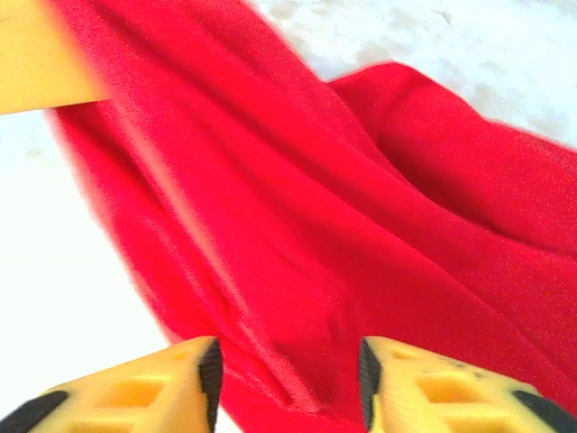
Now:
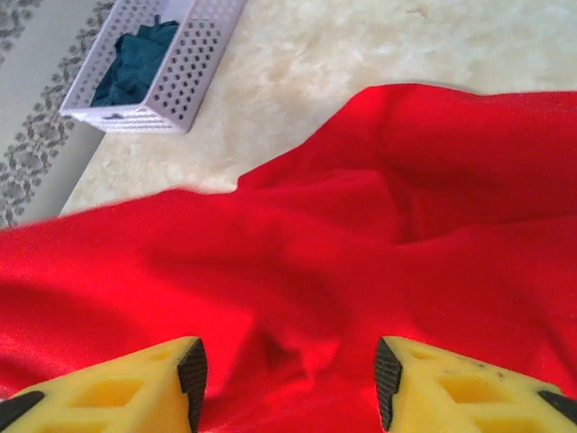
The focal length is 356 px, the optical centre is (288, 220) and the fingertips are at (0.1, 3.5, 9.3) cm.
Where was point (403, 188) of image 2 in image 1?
[397, 176]
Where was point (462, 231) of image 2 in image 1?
[441, 235]
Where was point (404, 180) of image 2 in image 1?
[394, 169]
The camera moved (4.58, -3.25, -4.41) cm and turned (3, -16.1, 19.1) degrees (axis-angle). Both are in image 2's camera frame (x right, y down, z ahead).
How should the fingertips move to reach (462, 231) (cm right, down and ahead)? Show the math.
Match in image 1: (441, 235)
Lens distortion: small
Corrected for the turn = (441, 235) rotated by (-3, 16.1, -19.1) degrees = (577, 179)
Disparity in x = 577 − 462 = 115 px
Pixels from centre = 577 − 288 = 289 px
Depth = (focal length × move right − pixels from centre × move ahead) / disparity = (356 × 4.58 − 289 × (-4.41)) / 115 = (1630.48 − (-1274.49)) / 115 = 2904.97 / 115 = 25.3 cm
Right of the camera = (x − centre x) × depth / focal length = (462 − 288) × 25.3 / 356 = 12.4 cm
Down from the camera = (y − centre y) × depth / focal length = (231 − 220) × 25.3 / 356 = 0.8 cm
From the fingertips = (right, down, depth) − fingertips = (12.4, 0.8, 25.3) − (0.1, 3.5, 9.3) = (12.3, -2.7, 16.0) cm
Between the fingers? no
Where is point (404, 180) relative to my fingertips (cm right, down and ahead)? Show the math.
Match in image 1: (394, 169)
Lens distortion: small
Corrected for the turn = (394, 169) rotated by (-3, 16.1, -19.1) degrees = (489, 129)
Disparity in x = 489 − 404 = 85 px
Pixels from centre = 489 − 288 = 201 px
Depth = (focal length × move right − pixels from centre × move ahead) / disparity = (356 × 4.58 − 201 × (-4.41)) / 85 = (1630.48 − (-886.41)) / 85 = 2516.89 / 85 = 29.6 cm
Right of the camera = (x − centre x) × depth / focal length = (404 − 288) × 29.6 / 356 = 9.6 cm
Down from the camera = (y − centre y) × depth / focal length = (180 − 220) × 29.6 / 356 = -3.3 cm
From the fingertips = (right, down, depth) − fingertips = (9.6, -3.3, 29.6) − (0.1, 3.5, 9.3) = (9.5, -6.8, 20.3) cm
Between the fingers? no
